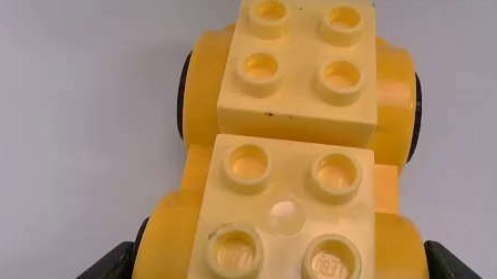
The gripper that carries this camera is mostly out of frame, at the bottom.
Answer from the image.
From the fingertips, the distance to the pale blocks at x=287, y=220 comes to 1.0 in.
